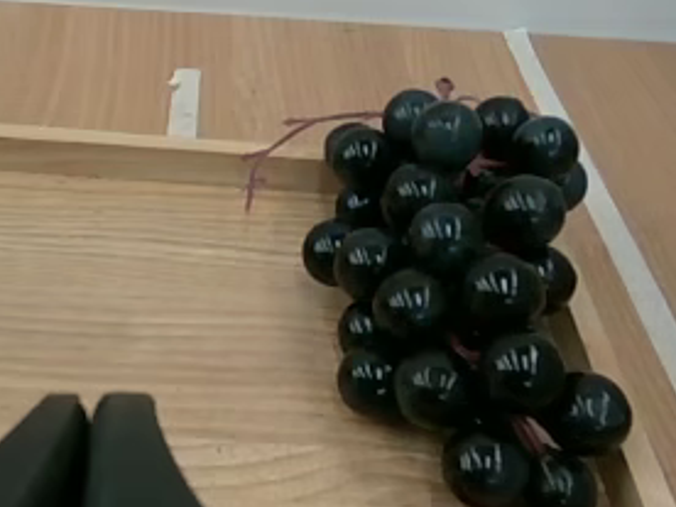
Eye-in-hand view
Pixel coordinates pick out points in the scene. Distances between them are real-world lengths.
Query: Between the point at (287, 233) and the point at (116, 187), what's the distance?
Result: Around 6.5 cm, point to point.
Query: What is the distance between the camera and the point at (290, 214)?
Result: I'd say 34.1 cm.
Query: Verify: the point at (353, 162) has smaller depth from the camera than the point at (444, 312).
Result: no
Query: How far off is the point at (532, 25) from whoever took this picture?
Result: It's roughly 49.7 cm from the lens.
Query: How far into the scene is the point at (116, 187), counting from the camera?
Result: The point at (116, 187) sits about 33.8 cm away.
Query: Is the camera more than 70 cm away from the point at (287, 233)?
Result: no
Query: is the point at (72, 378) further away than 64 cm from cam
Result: no
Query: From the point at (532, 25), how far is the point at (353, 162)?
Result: 22.7 cm or so.
